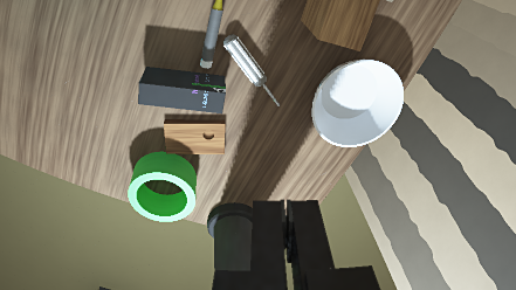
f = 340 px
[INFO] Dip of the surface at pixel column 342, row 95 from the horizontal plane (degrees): 0
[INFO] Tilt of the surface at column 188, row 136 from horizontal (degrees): 0
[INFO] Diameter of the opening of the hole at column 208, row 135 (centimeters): 1.6
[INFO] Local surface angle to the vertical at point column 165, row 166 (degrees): 0
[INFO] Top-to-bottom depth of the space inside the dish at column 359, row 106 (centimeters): 3.9
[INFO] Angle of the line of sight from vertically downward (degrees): 36
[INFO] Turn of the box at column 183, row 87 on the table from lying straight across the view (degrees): 11
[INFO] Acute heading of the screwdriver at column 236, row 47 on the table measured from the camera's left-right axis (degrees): 56
